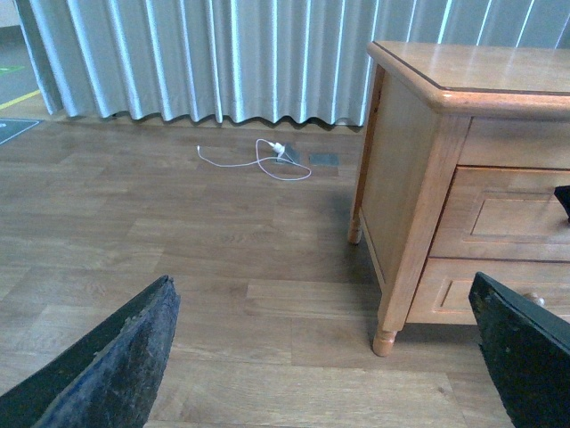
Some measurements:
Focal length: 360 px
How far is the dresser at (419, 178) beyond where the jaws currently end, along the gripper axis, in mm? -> 354 millimeters more.
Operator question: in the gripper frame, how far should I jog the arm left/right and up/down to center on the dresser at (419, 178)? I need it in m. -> It's 0.168 meters right and 0.122 meters down in the gripper's frame.
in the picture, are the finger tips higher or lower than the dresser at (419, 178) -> In the picture, the finger tips appear lower than the dresser at (419, 178).
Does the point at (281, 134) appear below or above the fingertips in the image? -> In the image, the point at (281, 134) is above the fingertips.
